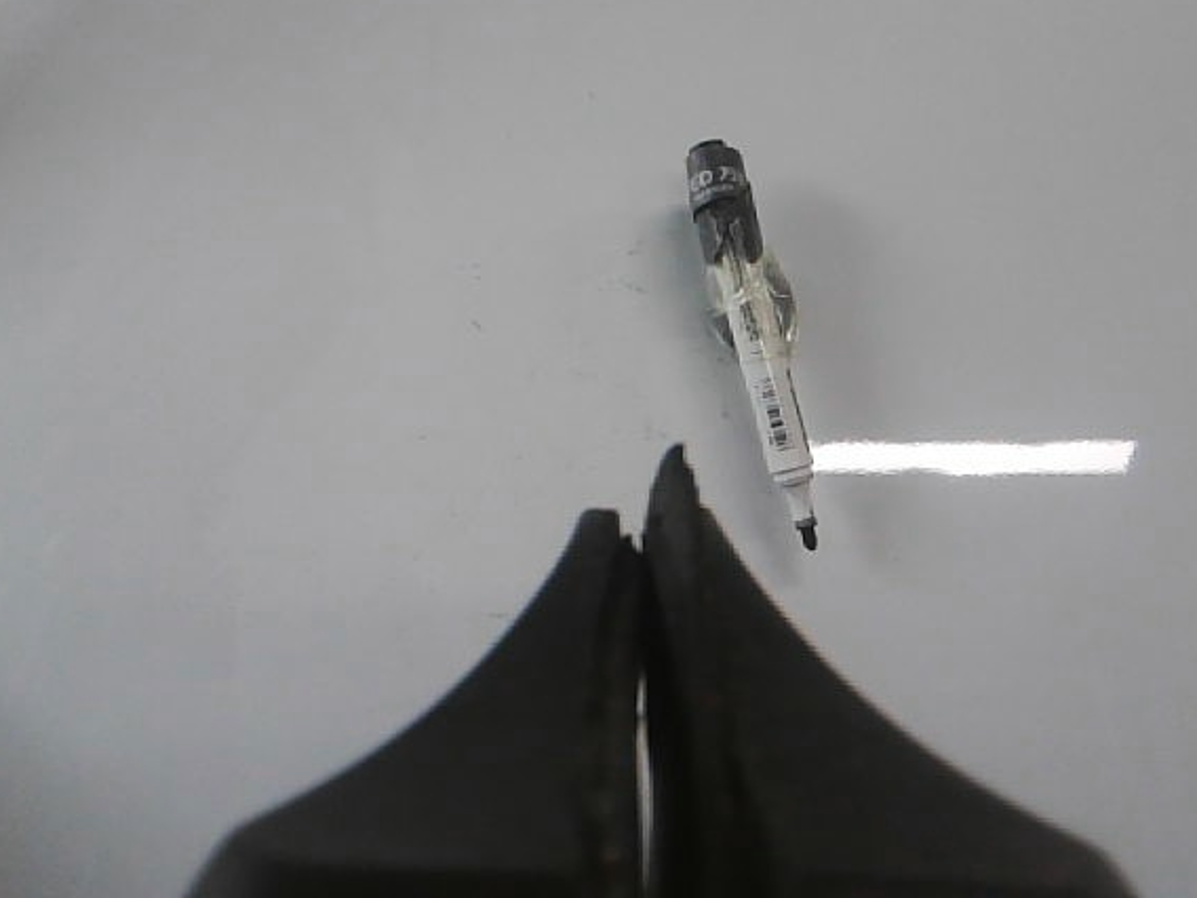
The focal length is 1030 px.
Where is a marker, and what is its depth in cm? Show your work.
Pixel: (749, 287)
Edge pixels: (707, 141), (815, 520)
Apparent span = √((815 − 707)² + (520 − 141)²) = 394 px
True span ≈ 12.8 cm
Depth = focal length × true span ÷ apparent span = 1030 × 12.8 ÷ 394 = 33.5 cm
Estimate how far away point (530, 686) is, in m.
0.082
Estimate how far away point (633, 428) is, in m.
0.355
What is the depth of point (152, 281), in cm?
37.1
